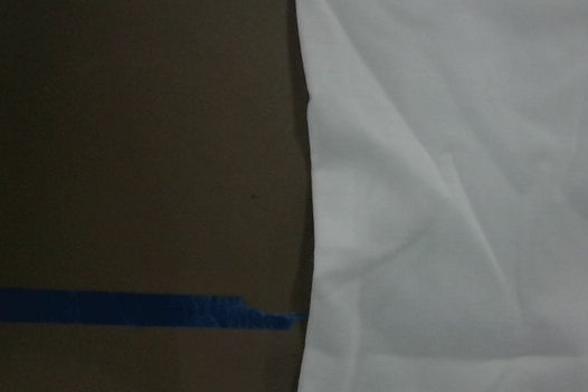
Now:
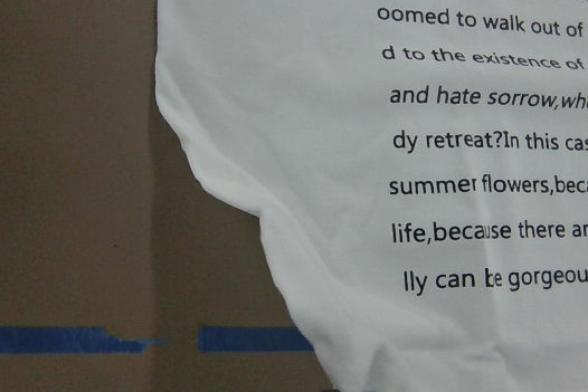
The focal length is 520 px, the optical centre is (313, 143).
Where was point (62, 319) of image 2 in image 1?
[192, 286]
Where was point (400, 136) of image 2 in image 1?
out of view
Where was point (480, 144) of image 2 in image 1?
out of view
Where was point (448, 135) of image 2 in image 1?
out of view
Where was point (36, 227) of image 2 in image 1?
[158, 171]
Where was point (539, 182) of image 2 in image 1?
out of view
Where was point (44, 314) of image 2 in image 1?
[170, 279]
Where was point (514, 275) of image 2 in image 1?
out of view
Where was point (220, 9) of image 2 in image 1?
out of view
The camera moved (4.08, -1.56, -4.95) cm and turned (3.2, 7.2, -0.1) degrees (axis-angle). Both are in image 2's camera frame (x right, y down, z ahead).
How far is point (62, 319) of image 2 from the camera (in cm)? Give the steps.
Same point in image 1: (192, 286)
Lens distortion: small
Corrected for the turn = (192, 286) rotated by (-3.2, -7.2, 0.1) degrees = (118, 324)
Shift in x = 118 - 62 = 56 px
Pixels from centre = 118 - 313 = -195 px
Depth = (focal length * move right - pixels from centre * move ahead) / shift = (520 * 4.08 - (-195) * (-4.95)) / 56 = (2121.6 - 965.25) / 56 = 1156.35 / 56 = 20.6 cm
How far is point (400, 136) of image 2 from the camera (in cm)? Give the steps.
Same point in image 1: out of view, so can't triangulate
Depth by eye: about 25.1 cm
